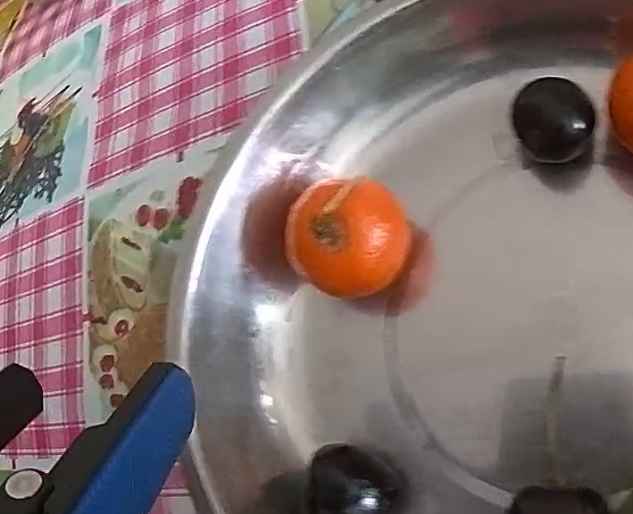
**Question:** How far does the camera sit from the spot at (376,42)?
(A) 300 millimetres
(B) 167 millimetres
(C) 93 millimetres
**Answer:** B

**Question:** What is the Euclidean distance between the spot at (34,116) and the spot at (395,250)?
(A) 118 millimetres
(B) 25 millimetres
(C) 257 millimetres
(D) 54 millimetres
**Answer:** C

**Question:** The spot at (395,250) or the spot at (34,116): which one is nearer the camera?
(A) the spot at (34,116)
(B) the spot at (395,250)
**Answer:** B

